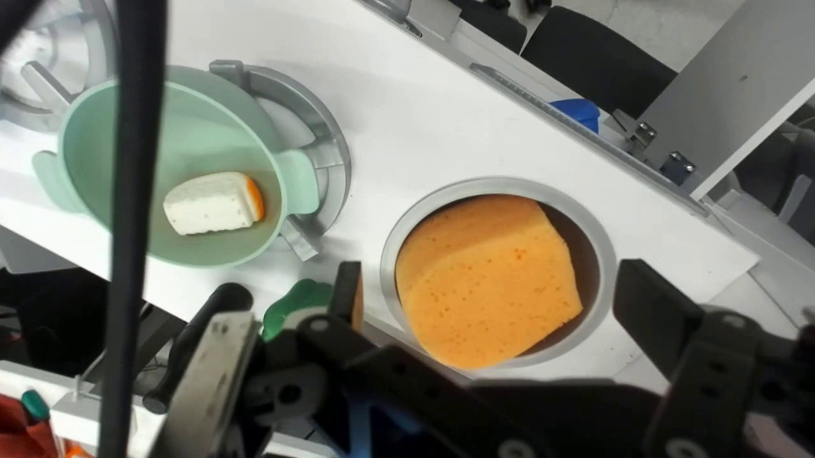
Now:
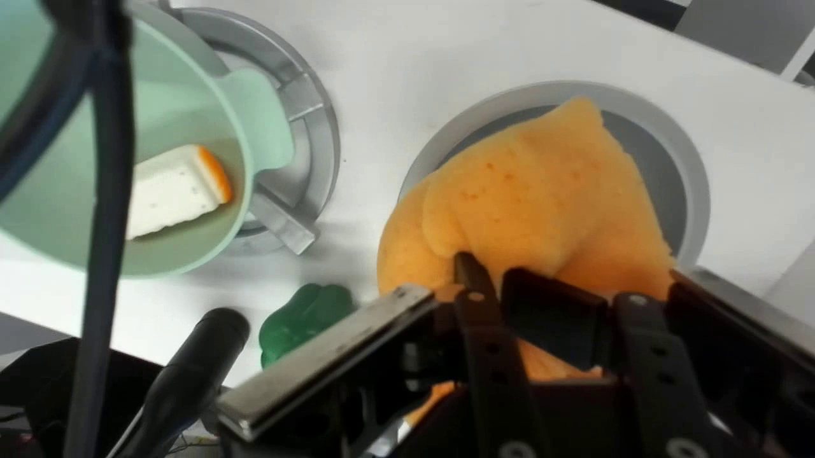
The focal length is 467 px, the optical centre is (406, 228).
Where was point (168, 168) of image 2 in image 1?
[223, 194]
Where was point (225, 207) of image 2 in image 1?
[257, 224]
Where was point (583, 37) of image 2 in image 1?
[543, 151]
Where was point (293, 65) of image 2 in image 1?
[326, 126]
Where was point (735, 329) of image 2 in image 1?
on the gripper
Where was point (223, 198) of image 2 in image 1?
[257, 217]
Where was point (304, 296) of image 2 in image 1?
[303, 289]
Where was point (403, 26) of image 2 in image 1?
[414, 115]
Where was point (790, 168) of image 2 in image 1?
[676, 271]
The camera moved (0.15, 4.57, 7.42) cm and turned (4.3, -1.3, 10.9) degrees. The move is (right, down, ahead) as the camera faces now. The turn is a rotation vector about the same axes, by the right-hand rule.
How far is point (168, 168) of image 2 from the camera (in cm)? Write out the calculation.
In image 1: (223, 194)
Lens distortion: small
Without the rotation = (223, 194) rotated by (-4.3, 1.3, -10.9) degrees = (235, 263)
Shift in y = 263 - 168 = 95 px
Pixels from centre = 263 - 228 = 35 px
Depth = (focal length * move down - pixels from centre * move ahead) / shift = (467 * 4.57 - 35 * 7.42) / 95 = (2134.19 - 259.7) / 95 = 1874.49 / 95 = 19.7 cm
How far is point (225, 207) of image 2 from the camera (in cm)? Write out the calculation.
In image 1: (257, 224)
Lens distortion: small
Without the rotation = (257, 224) rotated by (-4.3, 1.3, -10.9) degrees = (273, 286)
Shift in y = 286 - 207 = 79 px
Pixels from centre = 286 - 228 = 58 px
Depth = (focal length * move down - pixels from centre * move ahead) / shift = (467 * 4.57 - 58 * 7.42) / 79 = (2134.19 - 430.36) / 79 = 1703.83 / 79 = 21.6 cm
